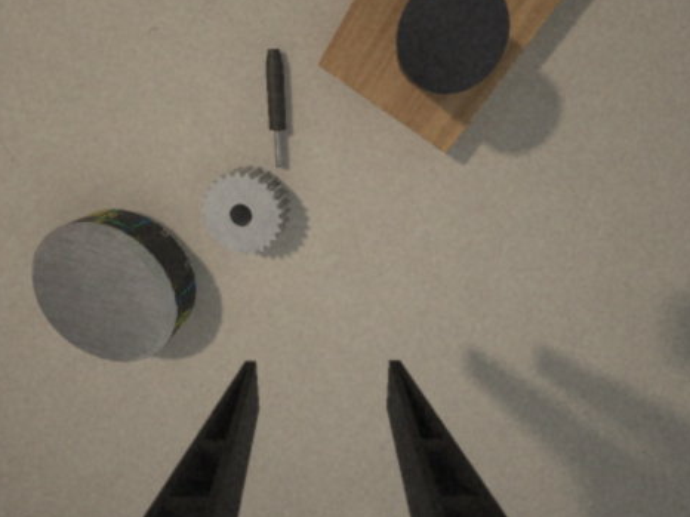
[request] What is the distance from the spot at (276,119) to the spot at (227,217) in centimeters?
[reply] 5
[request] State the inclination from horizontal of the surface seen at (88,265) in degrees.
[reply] 0
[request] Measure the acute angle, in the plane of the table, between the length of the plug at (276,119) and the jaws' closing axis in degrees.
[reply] 90
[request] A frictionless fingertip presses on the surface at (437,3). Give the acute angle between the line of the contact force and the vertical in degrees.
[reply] 0
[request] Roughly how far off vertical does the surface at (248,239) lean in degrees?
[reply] 90
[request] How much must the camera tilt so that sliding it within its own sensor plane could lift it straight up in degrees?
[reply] 68
